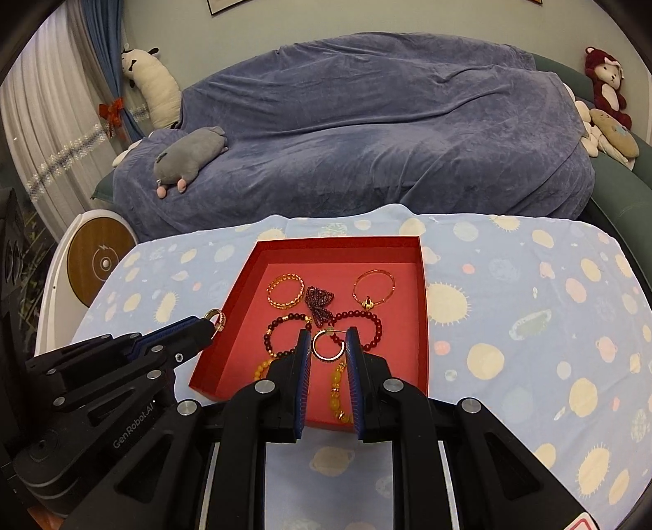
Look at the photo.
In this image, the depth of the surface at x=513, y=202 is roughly 71.9 cm.
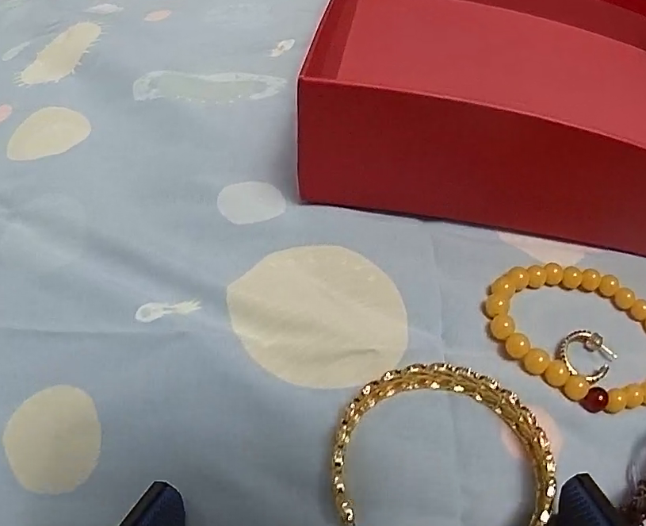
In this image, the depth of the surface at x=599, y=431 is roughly 11.9 cm.
